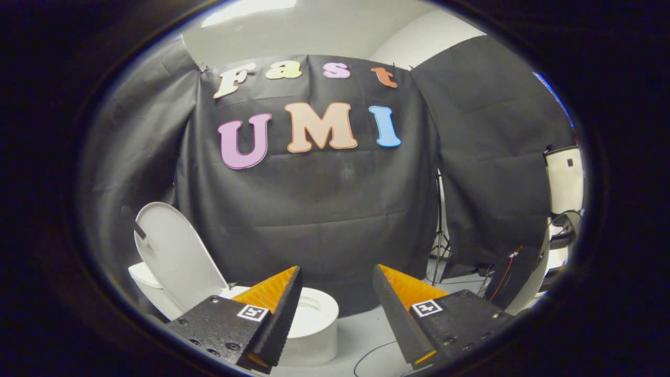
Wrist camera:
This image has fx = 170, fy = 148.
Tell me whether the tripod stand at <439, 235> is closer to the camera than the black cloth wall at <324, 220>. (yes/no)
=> no
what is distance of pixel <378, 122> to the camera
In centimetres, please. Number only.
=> 77.7
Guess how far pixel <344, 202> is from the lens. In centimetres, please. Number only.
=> 70.6
